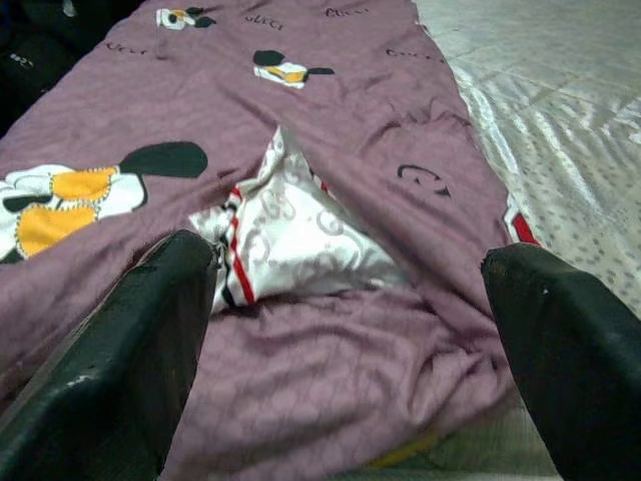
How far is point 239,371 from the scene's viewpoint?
28.0cm

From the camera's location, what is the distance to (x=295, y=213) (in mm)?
359

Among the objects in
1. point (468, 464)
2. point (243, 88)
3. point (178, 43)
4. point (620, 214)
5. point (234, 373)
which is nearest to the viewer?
point (234, 373)

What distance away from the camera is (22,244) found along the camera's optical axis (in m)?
0.373

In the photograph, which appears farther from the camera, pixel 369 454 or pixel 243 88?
pixel 243 88

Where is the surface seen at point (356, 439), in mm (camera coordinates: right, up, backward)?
(23, -125, -255)

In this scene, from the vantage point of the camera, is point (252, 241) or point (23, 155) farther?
point (23, 155)

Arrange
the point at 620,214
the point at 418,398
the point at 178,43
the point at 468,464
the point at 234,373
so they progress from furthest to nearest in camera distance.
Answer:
the point at 178,43 > the point at 620,214 > the point at 468,464 > the point at 234,373 > the point at 418,398

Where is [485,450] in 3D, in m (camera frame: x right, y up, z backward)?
(0.124, -0.157, -0.305)

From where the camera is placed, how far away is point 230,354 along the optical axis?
0.295m

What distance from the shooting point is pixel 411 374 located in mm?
257

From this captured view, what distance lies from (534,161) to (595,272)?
0.621 feet

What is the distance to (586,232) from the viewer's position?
1.435 ft

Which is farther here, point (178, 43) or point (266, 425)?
point (178, 43)

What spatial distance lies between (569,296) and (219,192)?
12.27 inches

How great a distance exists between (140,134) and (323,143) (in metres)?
0.286

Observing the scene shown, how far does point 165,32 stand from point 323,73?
36.5 centimetres

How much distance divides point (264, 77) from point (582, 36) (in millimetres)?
729

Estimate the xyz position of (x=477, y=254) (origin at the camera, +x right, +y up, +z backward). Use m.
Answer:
(0.114, -0.011, -0.296)

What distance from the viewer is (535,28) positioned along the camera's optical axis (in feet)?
3.034

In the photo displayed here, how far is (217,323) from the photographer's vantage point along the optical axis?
0.320 m

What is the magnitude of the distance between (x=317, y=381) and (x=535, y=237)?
0.968 feet

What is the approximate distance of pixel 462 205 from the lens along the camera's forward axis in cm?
40.9
